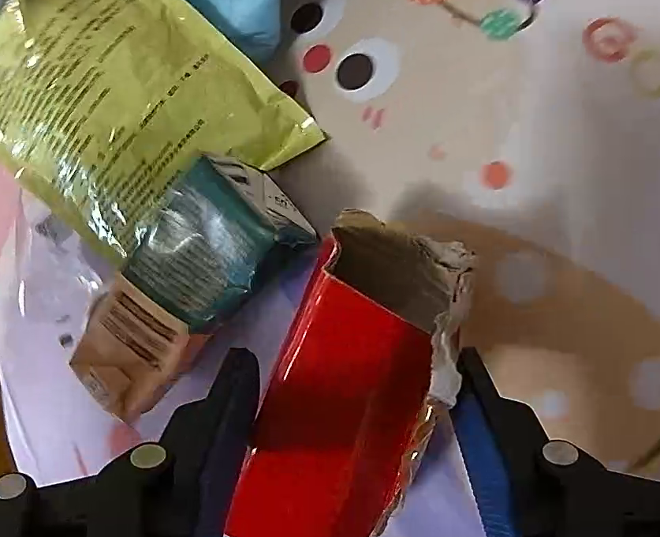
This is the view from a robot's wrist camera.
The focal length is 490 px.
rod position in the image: No rod in view.
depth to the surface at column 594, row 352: 16.8 cm.
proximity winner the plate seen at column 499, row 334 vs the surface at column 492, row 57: No plate in this image.
